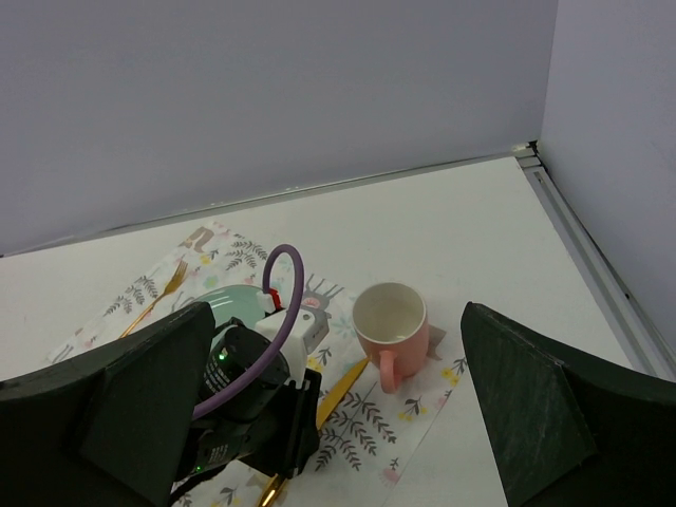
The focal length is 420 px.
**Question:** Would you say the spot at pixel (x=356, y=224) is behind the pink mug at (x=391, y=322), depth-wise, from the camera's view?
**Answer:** yes

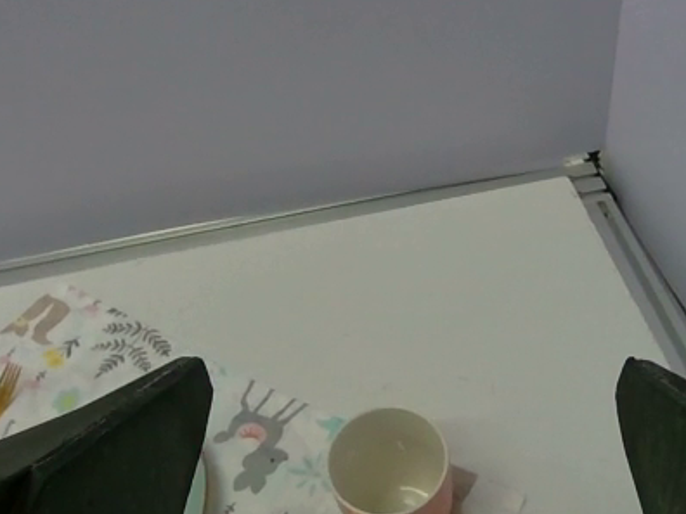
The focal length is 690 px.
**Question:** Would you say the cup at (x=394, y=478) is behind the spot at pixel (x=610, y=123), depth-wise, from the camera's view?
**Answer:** no

